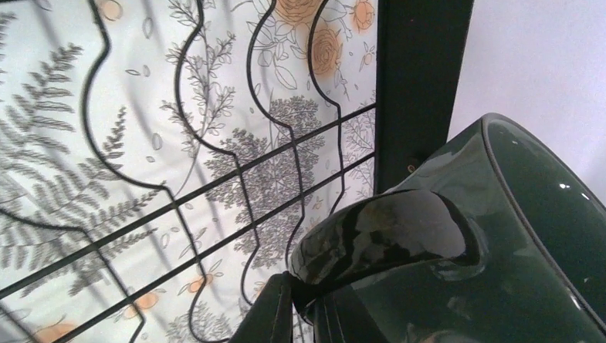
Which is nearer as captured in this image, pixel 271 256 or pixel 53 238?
pixel 53 238

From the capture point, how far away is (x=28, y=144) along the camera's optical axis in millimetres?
128

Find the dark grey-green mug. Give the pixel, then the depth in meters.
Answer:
(514,255), 0.070 meters

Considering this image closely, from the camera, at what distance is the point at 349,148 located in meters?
0.26

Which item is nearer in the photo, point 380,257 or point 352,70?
point 380,257

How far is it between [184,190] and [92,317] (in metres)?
0.08

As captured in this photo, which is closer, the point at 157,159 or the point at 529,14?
the point at 157,159

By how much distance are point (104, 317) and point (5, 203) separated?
0.276 feet

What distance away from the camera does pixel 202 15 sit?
0.491ft

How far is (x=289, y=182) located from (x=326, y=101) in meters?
0.06

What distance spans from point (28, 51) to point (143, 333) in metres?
0.17

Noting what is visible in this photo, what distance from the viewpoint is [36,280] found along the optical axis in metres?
0.15

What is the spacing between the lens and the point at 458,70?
0.17 meters

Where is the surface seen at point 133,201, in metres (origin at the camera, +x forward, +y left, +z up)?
(0.165, 0.085, -0.015)

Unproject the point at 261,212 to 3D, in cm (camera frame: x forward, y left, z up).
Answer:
(22.5, 2.8, -2.8)

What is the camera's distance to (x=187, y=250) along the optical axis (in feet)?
0.65

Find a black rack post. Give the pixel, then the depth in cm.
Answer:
(421, 70), 18.2 cm

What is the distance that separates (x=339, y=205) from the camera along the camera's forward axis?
0.921 ft

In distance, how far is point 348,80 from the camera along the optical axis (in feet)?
0.74
